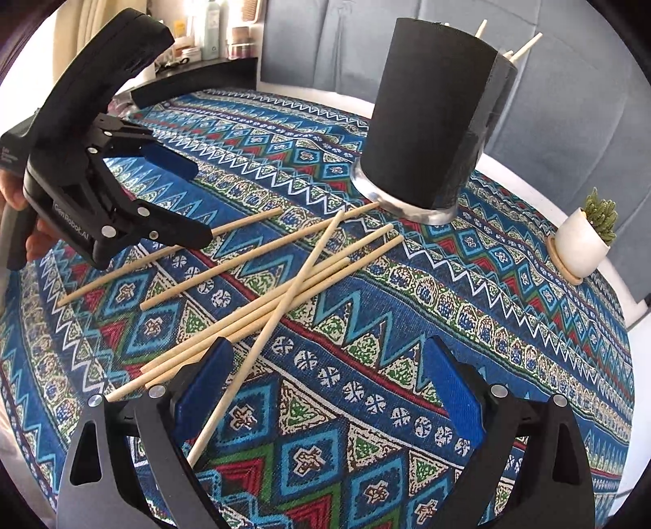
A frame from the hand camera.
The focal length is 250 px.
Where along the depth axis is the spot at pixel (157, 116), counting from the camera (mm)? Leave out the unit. 313
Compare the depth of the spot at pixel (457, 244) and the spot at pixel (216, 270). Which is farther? spot at pixel (457, 244)
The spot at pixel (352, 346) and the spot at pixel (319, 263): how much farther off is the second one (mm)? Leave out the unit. 29
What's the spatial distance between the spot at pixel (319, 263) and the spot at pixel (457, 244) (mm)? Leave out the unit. 125
